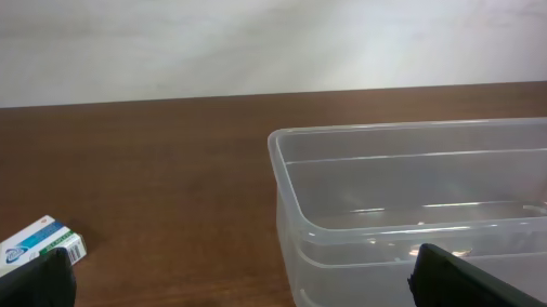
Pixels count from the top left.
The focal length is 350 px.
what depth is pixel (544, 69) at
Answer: 28.7 inches
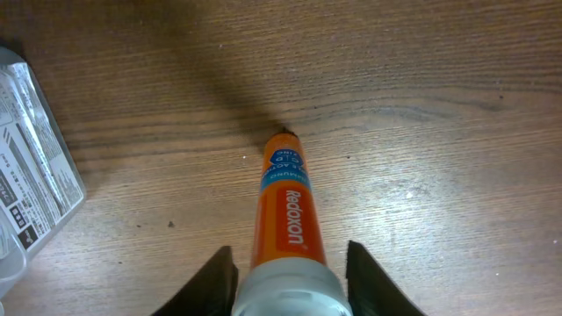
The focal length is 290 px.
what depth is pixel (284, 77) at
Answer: 7.2 inches
